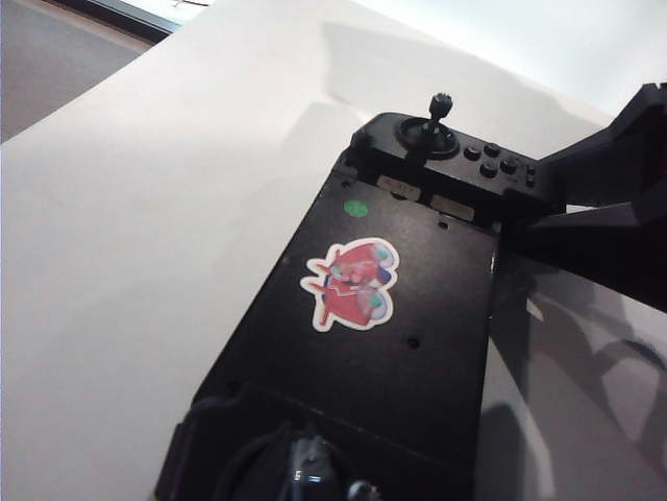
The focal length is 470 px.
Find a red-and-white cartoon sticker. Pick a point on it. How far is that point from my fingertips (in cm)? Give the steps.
Where the fingertips would meet: at (296, 441), depth ≈ 9.5 cm
Red-and-white cartoon sticker: at (355, 277), depth ≈ 17.1 cm
Forward = object depth - fingertip depth = 17.1 - 9.5 = 7.6 cm
Right of the fingertips ≈ 1.4 cm
Down from the fingertips ≈ -2.9 cm
Distance = √(forward² + right² + down²) = √(7.6² + 1.4² + (-2.9)²) = 8.3 cm
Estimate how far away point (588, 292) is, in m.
0.245
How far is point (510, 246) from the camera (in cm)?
22.8
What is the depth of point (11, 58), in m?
1.341
